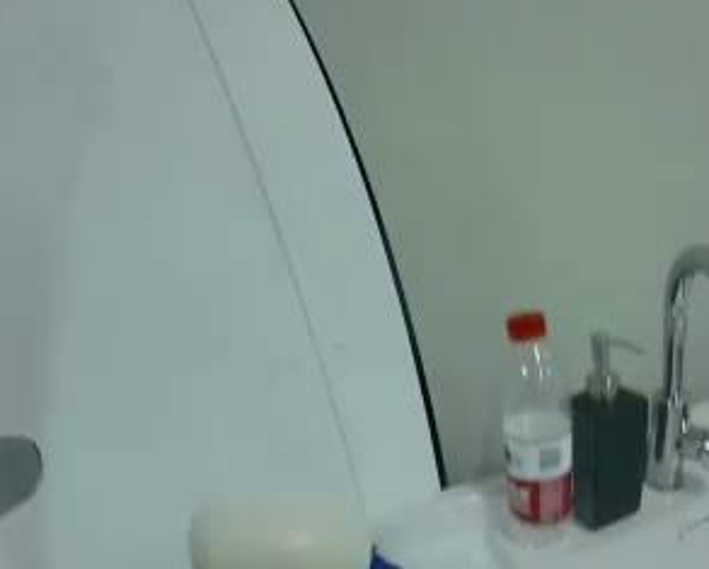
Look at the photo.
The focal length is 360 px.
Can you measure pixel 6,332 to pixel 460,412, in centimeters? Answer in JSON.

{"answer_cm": 72.1}

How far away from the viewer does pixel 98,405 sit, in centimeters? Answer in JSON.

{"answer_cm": 37.4}

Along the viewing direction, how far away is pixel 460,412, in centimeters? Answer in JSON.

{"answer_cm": 60.5}

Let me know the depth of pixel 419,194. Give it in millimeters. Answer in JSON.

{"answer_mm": 609}

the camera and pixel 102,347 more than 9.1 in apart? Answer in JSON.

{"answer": true}

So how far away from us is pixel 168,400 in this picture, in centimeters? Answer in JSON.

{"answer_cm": 38.1}

